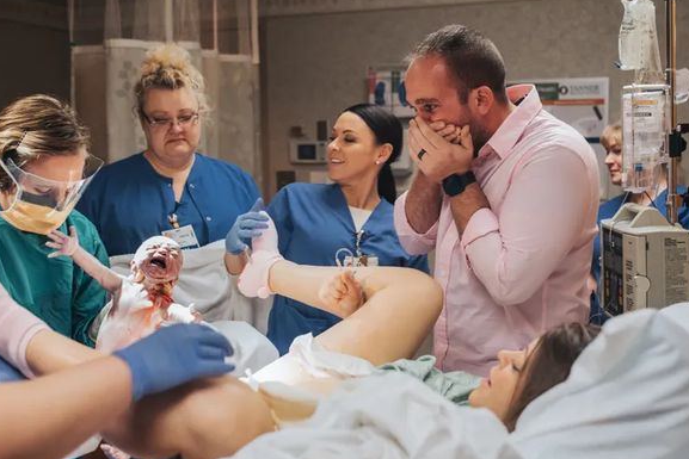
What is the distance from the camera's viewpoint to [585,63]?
13.0 ft

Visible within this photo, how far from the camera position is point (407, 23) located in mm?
4313

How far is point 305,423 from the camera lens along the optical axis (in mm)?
974

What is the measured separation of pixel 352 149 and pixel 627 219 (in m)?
1.05

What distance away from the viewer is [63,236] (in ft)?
5.12

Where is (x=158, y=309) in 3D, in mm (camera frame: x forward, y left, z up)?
(1426, 350, -150)

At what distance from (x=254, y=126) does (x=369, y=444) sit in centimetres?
306

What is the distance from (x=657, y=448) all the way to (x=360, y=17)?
146 inches

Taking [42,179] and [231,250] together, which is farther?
[231,250]

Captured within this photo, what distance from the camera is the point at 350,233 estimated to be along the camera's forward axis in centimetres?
237

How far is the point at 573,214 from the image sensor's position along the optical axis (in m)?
1.41

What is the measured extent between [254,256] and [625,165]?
2.84ft

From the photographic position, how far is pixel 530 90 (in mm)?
1633

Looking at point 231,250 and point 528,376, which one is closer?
point 528,376

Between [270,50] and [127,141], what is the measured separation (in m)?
1.75

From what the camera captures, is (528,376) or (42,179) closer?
(528,376)

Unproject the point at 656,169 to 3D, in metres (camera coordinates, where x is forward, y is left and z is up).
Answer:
(1.70, -0.71, 0.14)

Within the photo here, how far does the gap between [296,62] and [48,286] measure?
309cm

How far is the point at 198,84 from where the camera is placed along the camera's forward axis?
2.39m

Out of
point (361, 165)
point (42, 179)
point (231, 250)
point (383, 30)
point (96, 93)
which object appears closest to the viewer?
point (42, 179)

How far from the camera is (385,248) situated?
2.33 meters

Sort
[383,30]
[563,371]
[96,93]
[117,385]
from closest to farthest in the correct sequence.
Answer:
[117,385], [563,371], [96,93], [383,30]

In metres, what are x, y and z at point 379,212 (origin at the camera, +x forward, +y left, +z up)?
(2.43, -0.11, 0.05)
